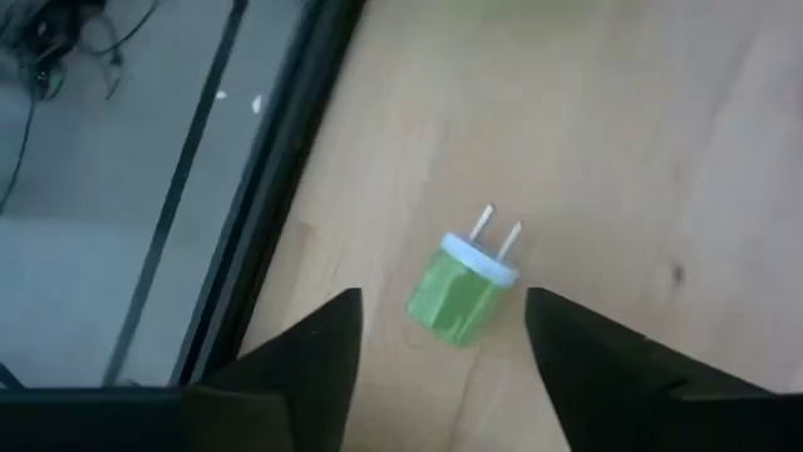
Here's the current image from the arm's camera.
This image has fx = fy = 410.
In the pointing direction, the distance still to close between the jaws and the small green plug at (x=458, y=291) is 2.6 cm.
